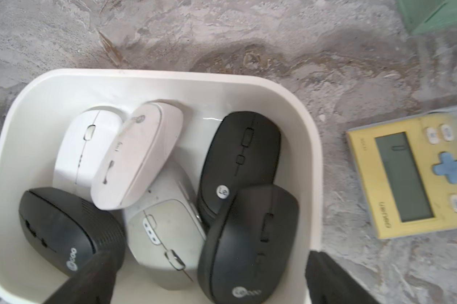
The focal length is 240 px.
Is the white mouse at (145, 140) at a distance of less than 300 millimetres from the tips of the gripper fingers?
Yep.
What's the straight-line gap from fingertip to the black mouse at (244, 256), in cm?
7.7 centimetres.
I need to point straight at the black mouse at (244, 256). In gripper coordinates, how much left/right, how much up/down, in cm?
Right: 2.0 centimetres / down: 5.8 centimetres.
